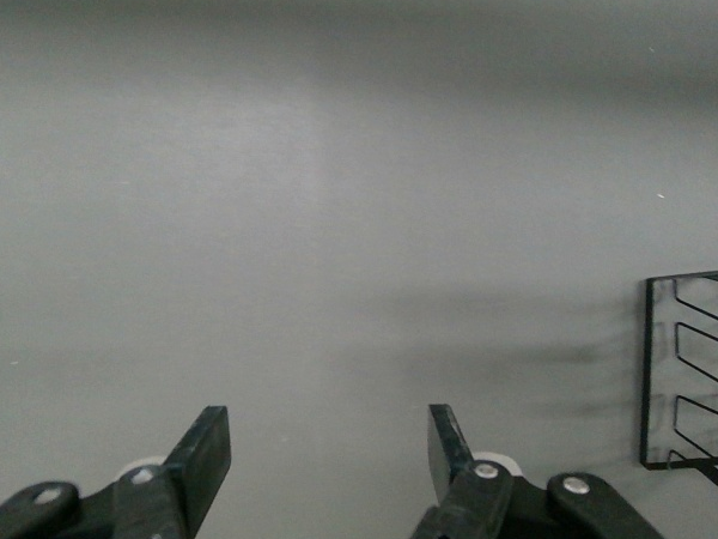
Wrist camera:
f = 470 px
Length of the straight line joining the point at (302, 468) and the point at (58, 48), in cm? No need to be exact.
53 centimetres

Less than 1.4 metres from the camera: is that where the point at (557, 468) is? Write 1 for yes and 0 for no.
1

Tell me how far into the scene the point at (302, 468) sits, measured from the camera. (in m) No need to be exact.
0.55 metres

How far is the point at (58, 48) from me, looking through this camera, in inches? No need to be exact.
19 inches

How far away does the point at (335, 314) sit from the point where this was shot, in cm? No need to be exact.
52 centimetres

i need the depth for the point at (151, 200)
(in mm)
502 millimetres

